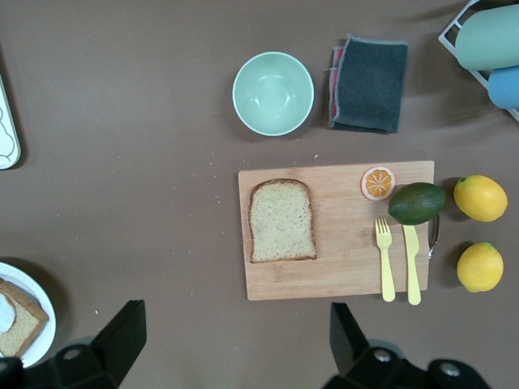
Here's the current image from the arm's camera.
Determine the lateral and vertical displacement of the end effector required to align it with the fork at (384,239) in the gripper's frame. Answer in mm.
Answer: right: 225 / down: 58
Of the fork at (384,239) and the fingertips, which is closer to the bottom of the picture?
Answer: the fingertips
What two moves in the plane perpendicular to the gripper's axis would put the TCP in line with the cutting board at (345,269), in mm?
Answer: right: 164 / down: 117
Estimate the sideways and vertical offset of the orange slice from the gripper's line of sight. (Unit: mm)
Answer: right: 208 / up: 40
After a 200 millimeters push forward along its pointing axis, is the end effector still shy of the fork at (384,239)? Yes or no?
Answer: yes
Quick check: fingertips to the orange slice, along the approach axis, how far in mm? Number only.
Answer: 364
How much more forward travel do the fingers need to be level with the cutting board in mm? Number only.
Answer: 384
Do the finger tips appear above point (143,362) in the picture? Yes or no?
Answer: yes
